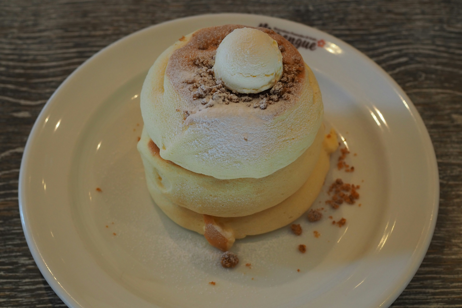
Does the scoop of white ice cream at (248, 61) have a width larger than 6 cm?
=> no
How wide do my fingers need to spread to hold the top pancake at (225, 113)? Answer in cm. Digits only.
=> 9.9
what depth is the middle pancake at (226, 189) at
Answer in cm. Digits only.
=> 27.2
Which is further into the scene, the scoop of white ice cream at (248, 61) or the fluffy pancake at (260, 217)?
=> fluffy pancake
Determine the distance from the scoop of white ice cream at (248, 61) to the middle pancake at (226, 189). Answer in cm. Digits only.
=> 7.9
